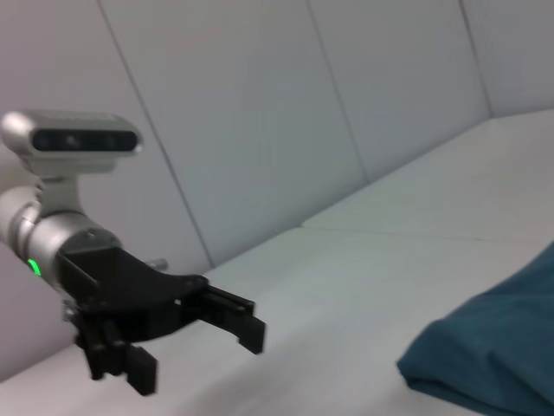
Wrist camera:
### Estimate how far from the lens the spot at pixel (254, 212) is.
1006 millimeters

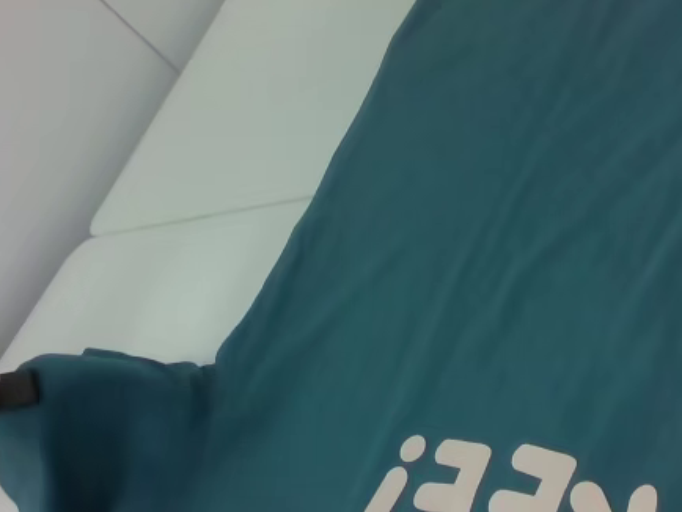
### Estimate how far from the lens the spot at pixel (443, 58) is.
620 millimeters

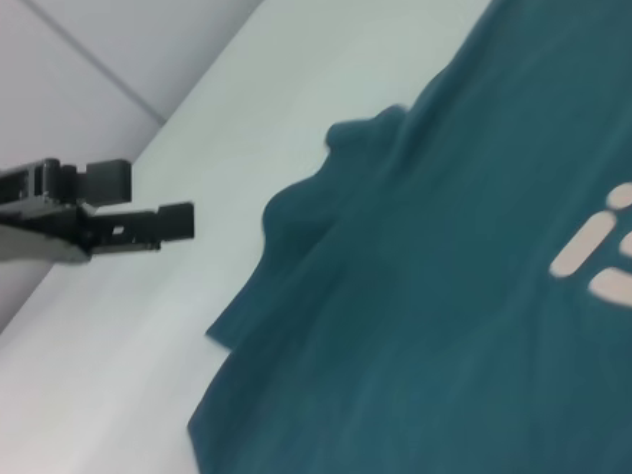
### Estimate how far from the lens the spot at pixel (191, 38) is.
877 millimeters

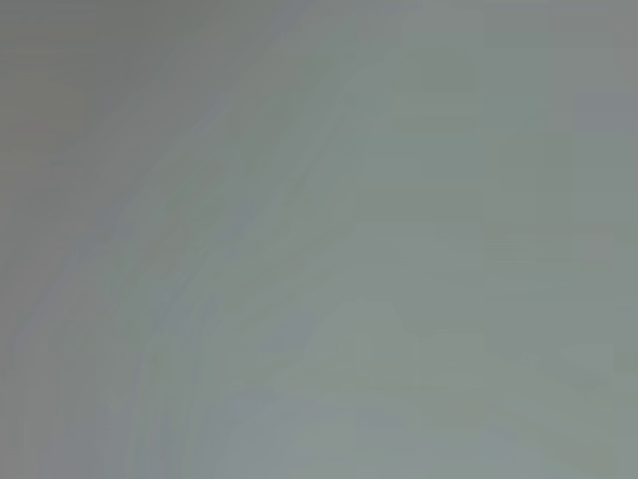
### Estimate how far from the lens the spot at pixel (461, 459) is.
343 millimeters

